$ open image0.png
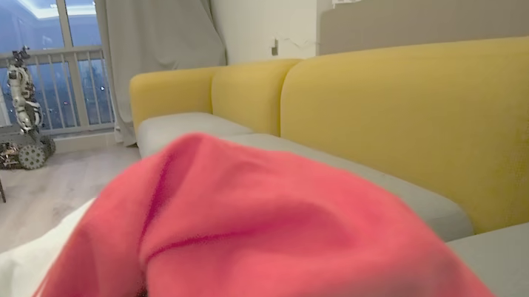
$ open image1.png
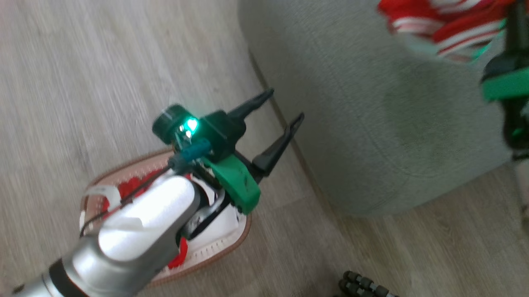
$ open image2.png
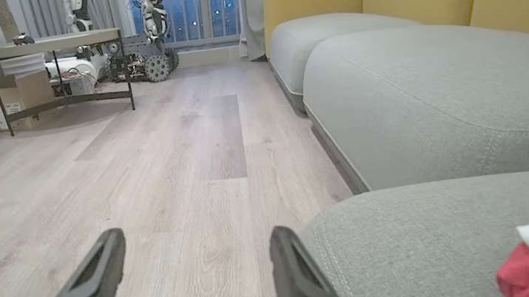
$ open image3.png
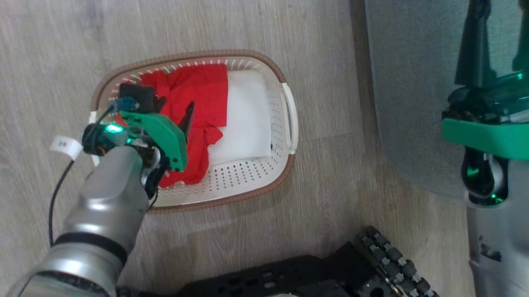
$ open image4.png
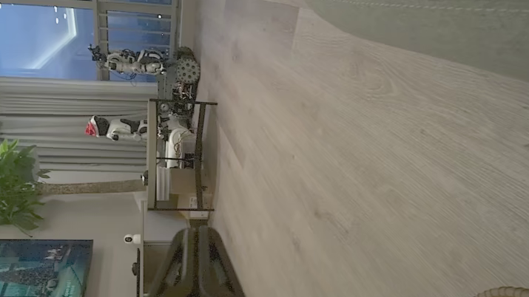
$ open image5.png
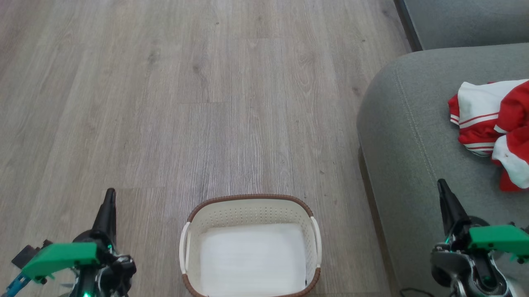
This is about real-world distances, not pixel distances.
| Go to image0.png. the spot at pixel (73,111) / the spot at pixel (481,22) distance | 3.42 m |
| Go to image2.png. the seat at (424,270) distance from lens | 0.26 m |
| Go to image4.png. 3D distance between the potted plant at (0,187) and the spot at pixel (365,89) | 2.96 m |
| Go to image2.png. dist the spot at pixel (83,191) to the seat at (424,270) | 1.18 m |
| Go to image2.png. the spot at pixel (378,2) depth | 2.37 m |
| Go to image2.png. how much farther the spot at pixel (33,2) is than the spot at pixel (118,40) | 0.99 m |
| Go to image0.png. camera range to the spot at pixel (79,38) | 3.50 m |
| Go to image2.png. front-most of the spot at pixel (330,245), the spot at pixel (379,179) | the spot at pixel (330,245) |
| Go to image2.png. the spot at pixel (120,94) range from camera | 2.20 m |
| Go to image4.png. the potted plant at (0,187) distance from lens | 2.65 m |
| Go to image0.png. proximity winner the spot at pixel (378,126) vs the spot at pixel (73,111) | the spot at pixel (378,126) |
